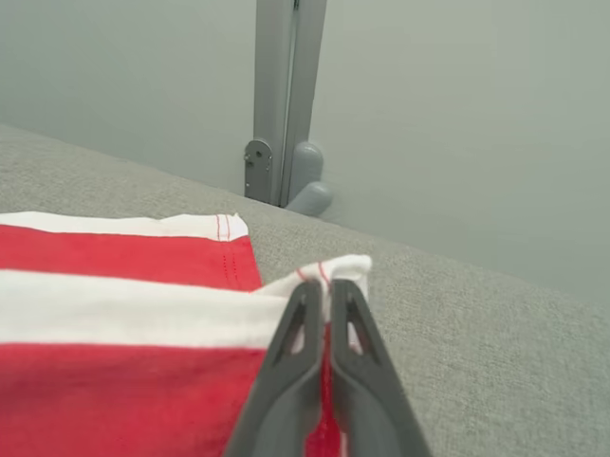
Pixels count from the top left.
Operator: Estimate how far from the lens the grey post seen at <281, 59> is. Report lengths in meters.
Robot: 0.536 m
Operator: Estimate how far from the lens the spot at <585, 101> is. Report lengths in meters.
Robot: 0.463 m
Operator: Estimate how far from the lens the spot at <92, 16> is. Report lengths in meters.
Robot: 0.575 m
Operator: Estimate how far from the lens the spot at <120, 140> is. Report lengths in meters.
Robot: 0.679 m
Operator: Estimate how far from the lens the spot at <198, 58> is. Report lengths in meters.
Robot: 0.562 m
Operator: Estimate how far from the lens the spot at <456, 123> is. Report lengths in meters.
Robot: 0.520 m
Operator: which is nearer, the spot at <433, 354> or the spot at <502, 59>
Robot: the spot at <433, 354>
